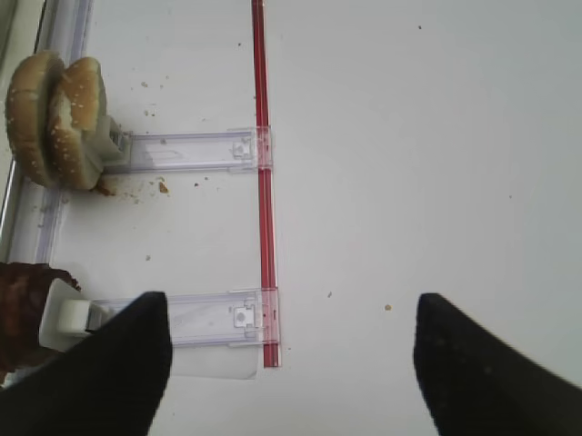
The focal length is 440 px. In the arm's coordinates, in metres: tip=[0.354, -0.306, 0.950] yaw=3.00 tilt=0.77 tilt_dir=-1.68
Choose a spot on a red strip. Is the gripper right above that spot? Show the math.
Red strip: pixel (265, 200)
Going straight down, the gripper lands at: (298, 363)
Offset right in the image ~ -0.026 m
Offset up in the image ~ 0.120 m
Image right, in the arm's axes = (cos(yaw), sin(yaw)) = (cos(3.00), sin(3.00)) = (-0.990, 0.141)
Image up, in the arm's axes = (-sin(yaw), cos(yaw)) = (-0.141, -0.990)
Move = offset right * image right + offset up * image up = -0.026 * (-0.990, 0.141) + 0.120 * (-0.141, -0.990) = (0.009, -0.122) m
Goal = tip + move = (0.354, -0.306) + (0.009, -0.122) = (0.363, -0.428) m
Distance to move = sqrt(0.009**2 + (-0.122)**2) = 0.122 m
Lined up (within 0.02 m)? 0.122 >= 0.02, so no
